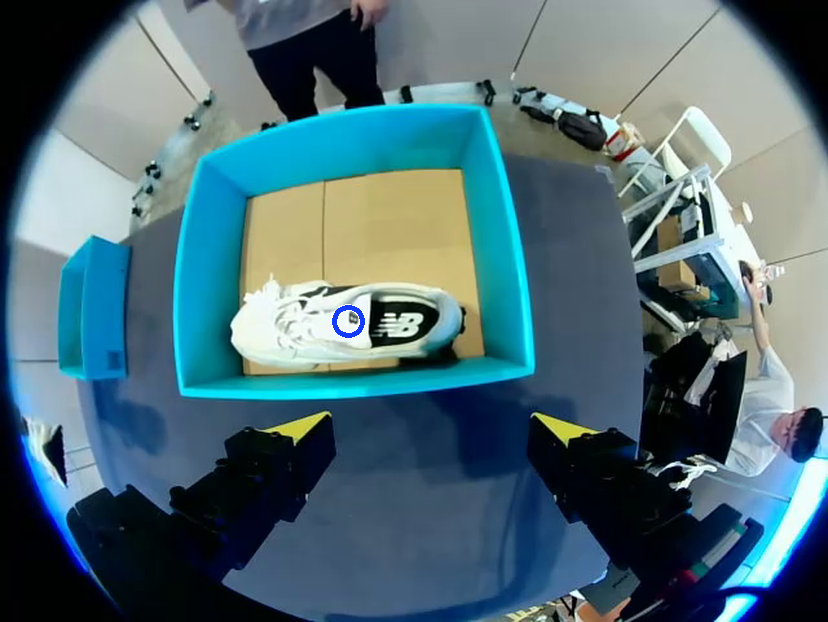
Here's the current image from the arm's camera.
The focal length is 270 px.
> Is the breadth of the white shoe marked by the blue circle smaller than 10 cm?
Yes.
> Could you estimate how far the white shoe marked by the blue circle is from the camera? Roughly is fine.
Looks like 25 cm.
